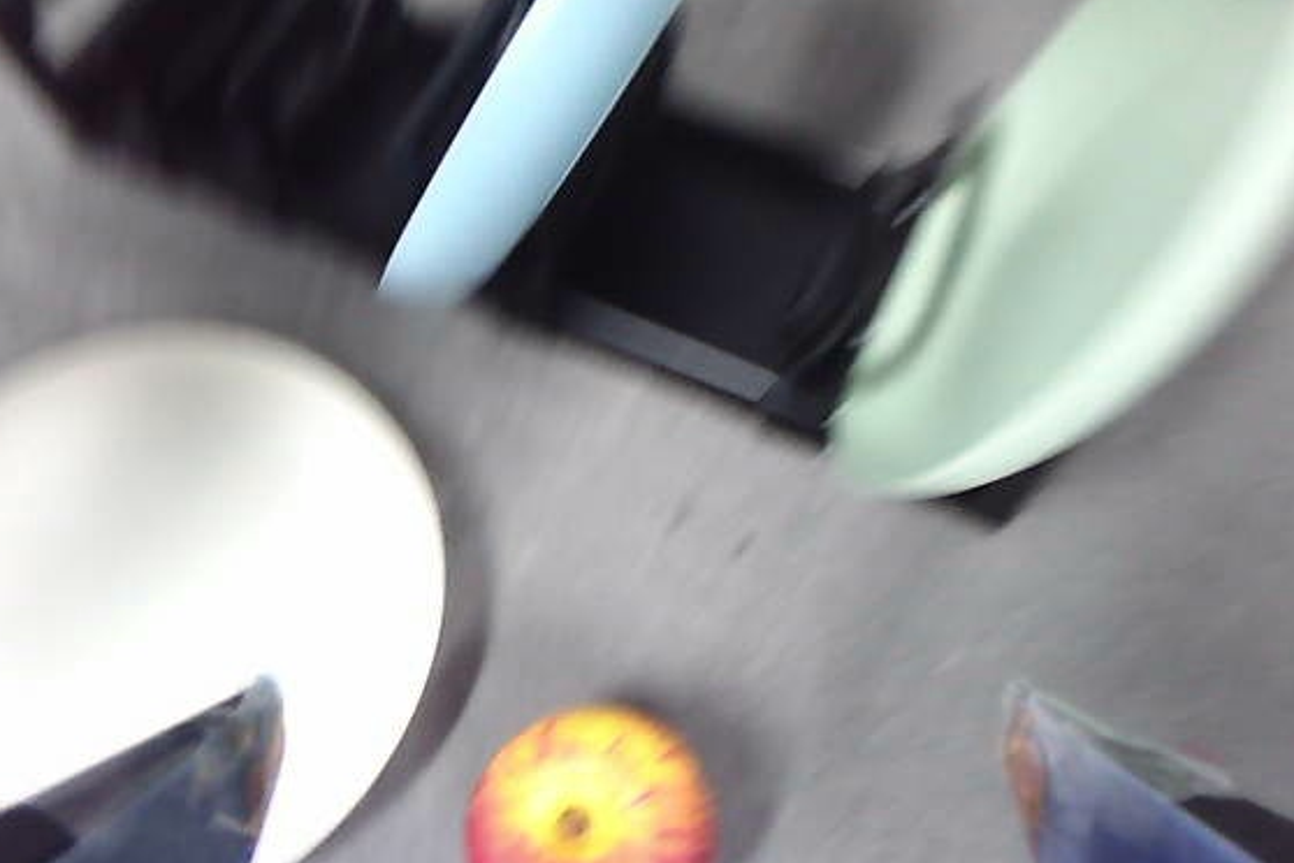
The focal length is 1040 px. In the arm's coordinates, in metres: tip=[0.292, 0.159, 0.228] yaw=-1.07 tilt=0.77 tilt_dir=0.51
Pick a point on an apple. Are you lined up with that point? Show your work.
Apple: pixel (590, 834)
Spot straight below the gripper: (646, 836)
Gap right in the image ≈ -0.016 m
Gap up in the image ≈ 0.001 m
Image right, in the arm's axes = (cos(yaw), sin(yaw)) = (cos(-1.07), sin(-1.07)) = (0.480, -0.877)
Image up, in the arm's axes = (-sin(yaw), cos(yaw)) = (0.877, 0.480)
Move = gap right × image right + gap up × image up = -0.016 × (0.480, -0.877) + 0.001 × (0.877, 0.480) = (-0.007, 0.015) m
New position = tip + move = (0.292, 0.159) + (-0.007, 0.015) = (0.285, 0.174) m
Length of the move = √((-0.007)² + 0.015²) = 0.017 m
Lined up (within 0.02 m)? 0.017 < 0.02, so yes
